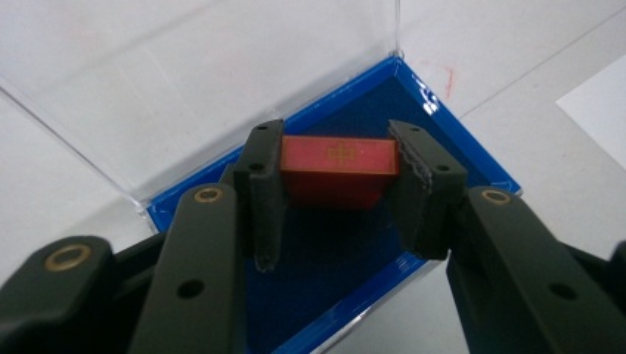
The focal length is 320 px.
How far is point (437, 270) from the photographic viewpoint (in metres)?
0.137

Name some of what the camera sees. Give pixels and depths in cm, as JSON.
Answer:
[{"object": "block", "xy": [338, 158], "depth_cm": 9.9}]

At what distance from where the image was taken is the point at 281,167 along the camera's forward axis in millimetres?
97

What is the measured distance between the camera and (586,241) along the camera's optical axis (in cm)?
14.1

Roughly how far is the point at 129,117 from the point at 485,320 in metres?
0.170

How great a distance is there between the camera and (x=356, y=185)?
4.11 inches

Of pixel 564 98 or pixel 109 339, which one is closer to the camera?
pixel 109 339

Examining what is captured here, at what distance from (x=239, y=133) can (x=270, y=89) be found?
29 millimetres

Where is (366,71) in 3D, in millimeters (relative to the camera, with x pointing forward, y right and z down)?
(147, 25, -49)

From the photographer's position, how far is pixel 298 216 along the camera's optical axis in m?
0.130

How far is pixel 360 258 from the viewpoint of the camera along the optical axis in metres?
0.124

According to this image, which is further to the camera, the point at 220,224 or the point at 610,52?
the point at 610,52

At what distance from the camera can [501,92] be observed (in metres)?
0.166

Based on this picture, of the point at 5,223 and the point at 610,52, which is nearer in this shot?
the point at 5,223

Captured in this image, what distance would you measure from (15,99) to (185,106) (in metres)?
0.087

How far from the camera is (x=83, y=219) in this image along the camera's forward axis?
0.471 ft

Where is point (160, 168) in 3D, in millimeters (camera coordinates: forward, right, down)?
(152, -73, -4)

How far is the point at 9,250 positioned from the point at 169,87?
101 mm
